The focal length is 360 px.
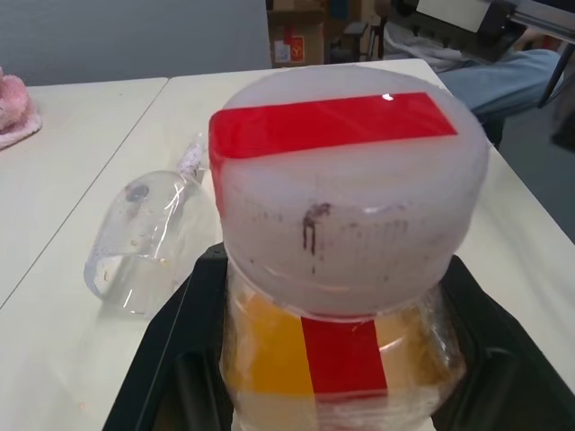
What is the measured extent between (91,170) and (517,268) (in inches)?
15.76

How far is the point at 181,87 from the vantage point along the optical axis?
0.549 metres

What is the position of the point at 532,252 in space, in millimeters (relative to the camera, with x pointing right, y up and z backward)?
(171, -25, -244)

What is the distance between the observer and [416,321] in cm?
6.4

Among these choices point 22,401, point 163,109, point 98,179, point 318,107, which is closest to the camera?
point 318,107

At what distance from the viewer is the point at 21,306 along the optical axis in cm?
24.4

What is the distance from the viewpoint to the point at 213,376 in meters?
0.061

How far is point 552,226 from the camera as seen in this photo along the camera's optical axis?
260 millimetres

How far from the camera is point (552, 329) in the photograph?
7.91 inches

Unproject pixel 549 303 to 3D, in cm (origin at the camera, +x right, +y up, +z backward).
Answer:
(16.0, -5.3, -21.4)

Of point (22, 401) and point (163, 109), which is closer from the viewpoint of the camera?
point (22, 401)

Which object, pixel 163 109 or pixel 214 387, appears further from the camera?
pixel 163 109

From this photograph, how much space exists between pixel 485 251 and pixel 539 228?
2.04 inches

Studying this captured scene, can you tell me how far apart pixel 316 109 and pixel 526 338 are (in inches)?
2.15

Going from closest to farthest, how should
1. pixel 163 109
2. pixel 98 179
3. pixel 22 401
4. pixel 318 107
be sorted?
1. pixel 318 107
2. pixel 22 401
3. pixel 98 179
4. pixel 163 109

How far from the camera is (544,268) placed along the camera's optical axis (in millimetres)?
234

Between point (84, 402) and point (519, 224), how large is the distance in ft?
1.017

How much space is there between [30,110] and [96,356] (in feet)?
1.367

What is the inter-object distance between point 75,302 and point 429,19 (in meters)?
0.262

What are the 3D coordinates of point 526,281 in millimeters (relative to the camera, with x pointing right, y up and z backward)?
(155, -42, -227)

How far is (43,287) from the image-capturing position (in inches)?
10.07

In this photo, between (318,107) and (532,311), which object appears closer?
(318,107)

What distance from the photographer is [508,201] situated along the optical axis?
0.285 meters
